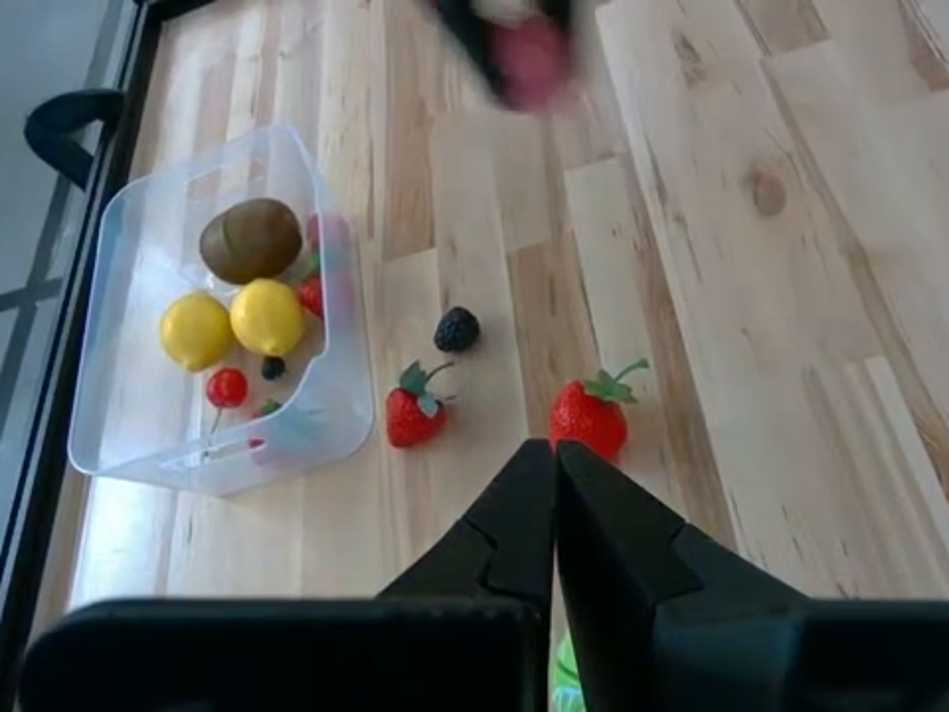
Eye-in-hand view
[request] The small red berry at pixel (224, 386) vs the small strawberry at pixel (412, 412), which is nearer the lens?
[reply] the small strawberry
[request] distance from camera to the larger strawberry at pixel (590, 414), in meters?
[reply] 0.293m
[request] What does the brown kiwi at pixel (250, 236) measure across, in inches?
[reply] 2.5in
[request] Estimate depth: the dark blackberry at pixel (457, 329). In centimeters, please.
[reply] 35.2cm
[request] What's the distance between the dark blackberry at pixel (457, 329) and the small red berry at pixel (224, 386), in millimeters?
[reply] 151mm
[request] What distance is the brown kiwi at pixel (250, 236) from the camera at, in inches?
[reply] 15.4in
